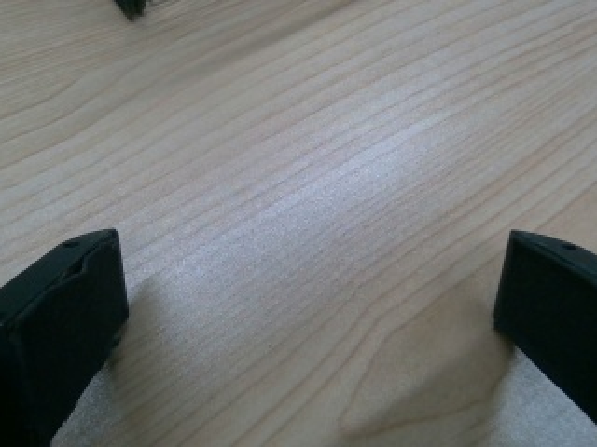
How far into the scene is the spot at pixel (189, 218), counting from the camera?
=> Roughly 10.9 centimeters
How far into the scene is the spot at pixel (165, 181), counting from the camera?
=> Roughly 11.4 centimeters
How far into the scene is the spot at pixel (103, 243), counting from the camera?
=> Roughly 7.7 centimeters
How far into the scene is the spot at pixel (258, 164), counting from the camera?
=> Roughly 11.8 centimeters
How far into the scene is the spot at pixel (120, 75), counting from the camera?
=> Roughly 13.1 centimeters
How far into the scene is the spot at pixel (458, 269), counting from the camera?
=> Roughly 10.8 centimeters
